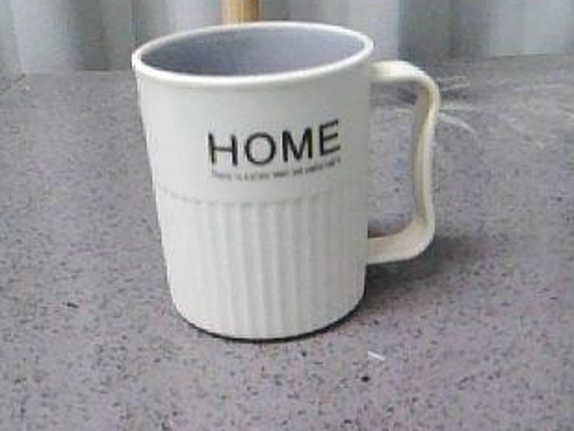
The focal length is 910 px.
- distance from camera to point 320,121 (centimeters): 28.1
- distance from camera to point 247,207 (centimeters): 28.8
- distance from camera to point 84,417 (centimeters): 28.2
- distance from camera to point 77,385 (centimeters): 29.9
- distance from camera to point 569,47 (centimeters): 68.6
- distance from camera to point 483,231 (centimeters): 39.4
